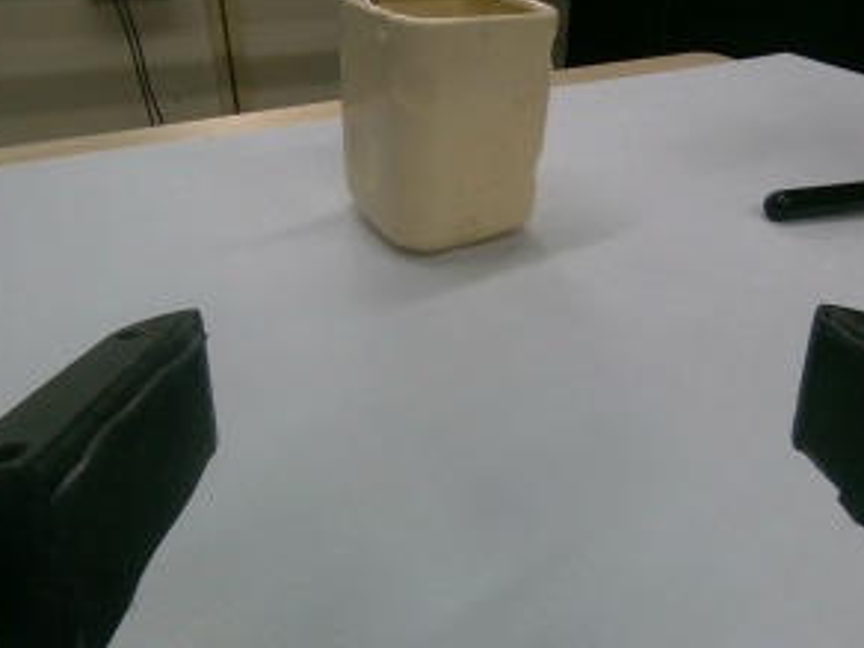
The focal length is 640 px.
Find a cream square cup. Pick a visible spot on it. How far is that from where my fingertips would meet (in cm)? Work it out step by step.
Where the fingertips would meet: pixel (496, 335), depth ≈ 11.4 cm
Cream square cup: pixel (448, 48), depth ≈ 25.3 cm
Forward = object depth − fingertip depth = 25.3 − 11.4 = 13.9 cm
Right of the fingertips ≈ -0.7 cm
Down from the fingertips ≈ -10.4 cm
Total distance = √(forward² + right² + down²) = √(13.9² + (-0.7)² + (-10.4)²) = 17.4 cm
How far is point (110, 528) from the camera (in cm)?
6.8
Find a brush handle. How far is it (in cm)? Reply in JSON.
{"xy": [853, 196], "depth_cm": 36.1}
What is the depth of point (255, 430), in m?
0.216
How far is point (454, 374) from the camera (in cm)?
24.3
